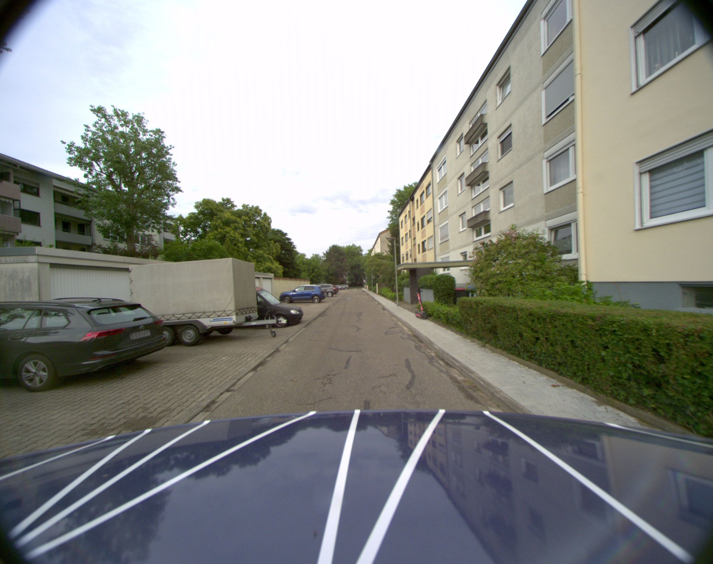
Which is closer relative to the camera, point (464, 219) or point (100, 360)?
point (100, 360)

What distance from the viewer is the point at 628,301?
5273 mm

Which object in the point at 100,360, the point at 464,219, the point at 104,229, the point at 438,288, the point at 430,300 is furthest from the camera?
the point at 104,229

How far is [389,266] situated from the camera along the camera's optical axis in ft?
96.2

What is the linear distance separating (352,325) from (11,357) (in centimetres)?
812

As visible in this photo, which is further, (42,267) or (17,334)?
(42,267)

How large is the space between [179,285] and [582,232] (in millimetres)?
10808

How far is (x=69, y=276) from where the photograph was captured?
7.18 meters

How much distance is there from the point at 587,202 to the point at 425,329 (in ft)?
17.9

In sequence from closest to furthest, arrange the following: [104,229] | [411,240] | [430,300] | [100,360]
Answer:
[100,360] → [430,300] → [104,229] → [411,240]

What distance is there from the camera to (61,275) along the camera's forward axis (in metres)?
6.99

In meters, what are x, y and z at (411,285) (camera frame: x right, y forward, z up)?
(3.42, 16.12, -0.05)

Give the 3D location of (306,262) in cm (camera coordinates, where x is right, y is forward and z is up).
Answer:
(-1585, 7684, 671)

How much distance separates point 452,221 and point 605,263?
1477cm

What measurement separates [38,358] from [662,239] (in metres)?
11.0

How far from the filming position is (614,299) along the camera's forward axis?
18.1 feet

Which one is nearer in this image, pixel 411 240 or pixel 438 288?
pixel 438 288

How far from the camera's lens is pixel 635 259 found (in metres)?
5.09

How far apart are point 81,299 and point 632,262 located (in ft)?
46.3

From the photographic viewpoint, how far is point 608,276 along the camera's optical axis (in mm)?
5638

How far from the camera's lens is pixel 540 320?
12.3 ft

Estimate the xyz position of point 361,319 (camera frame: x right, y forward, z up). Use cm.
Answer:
(17, 1202, -164)

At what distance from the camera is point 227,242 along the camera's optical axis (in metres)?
28.4
